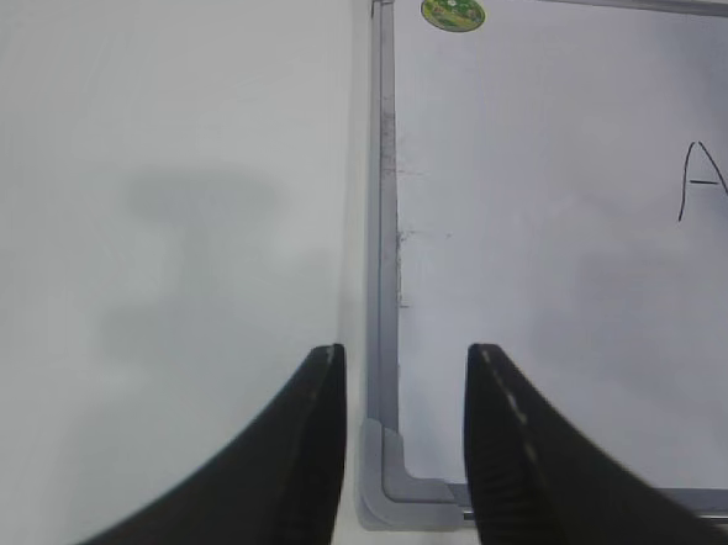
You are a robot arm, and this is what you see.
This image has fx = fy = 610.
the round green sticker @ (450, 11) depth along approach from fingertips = 40.5 cm
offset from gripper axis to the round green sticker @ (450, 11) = 3.9 cm to the right and 6.0 cm up
